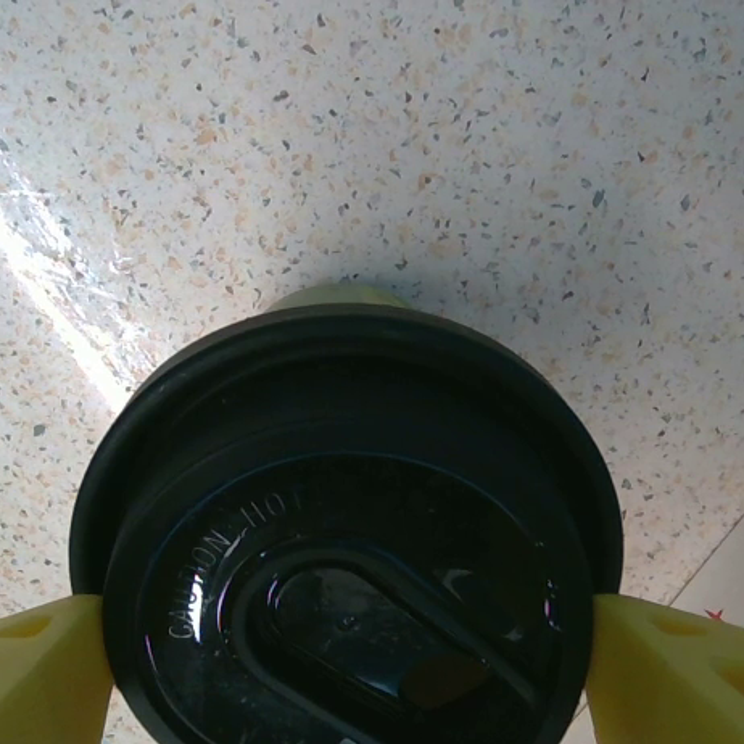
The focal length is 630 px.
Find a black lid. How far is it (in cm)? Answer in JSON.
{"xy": [347, 522], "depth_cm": 8.4}
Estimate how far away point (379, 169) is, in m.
0.18
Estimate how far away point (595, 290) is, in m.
0.20
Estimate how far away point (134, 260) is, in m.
0.19
